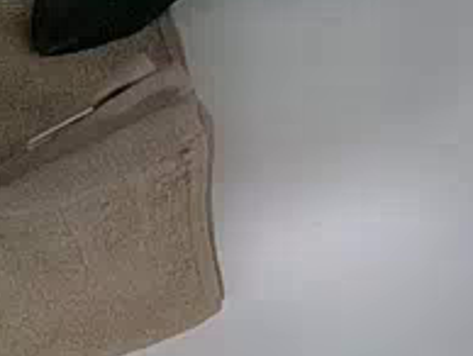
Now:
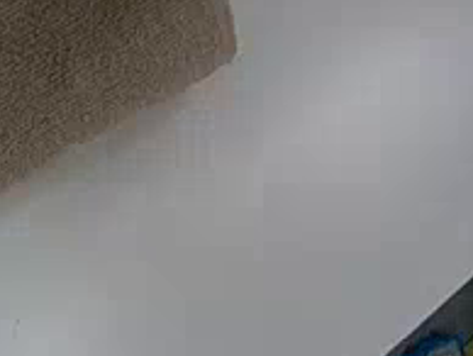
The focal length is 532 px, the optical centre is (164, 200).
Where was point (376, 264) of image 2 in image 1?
out of view
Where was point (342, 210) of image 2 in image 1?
[294, 352]
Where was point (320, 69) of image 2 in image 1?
[311, 234]
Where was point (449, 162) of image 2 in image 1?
[394, 337]
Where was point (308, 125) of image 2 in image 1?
[288, 275]
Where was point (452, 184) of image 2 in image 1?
out of view
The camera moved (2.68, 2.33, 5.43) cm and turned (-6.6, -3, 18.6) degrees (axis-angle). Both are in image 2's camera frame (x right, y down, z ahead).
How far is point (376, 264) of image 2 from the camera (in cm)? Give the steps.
In image 1: out of view, so can't triangulate
Depth by eye ≈ 41.2 cm
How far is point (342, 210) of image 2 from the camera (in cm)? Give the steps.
In image 1: (294, 352)
Lens distortion: small
With the camera's turn undone = (294, 352) rotated by (6.6, 3, -18.6) degrees = (352, 237)
Parallax in y = 237 − 210 = 27 px
Pixels from centre = 237 − 200 = 37 px
Depth = (focal length × move down − pixels from centre × move ahead) / parallax = (532 × 2.33 − 37 × 5.43) / 27 = (1239.56 − 200.91) / 27 = 1038.65 / 27 = 38.5 cm
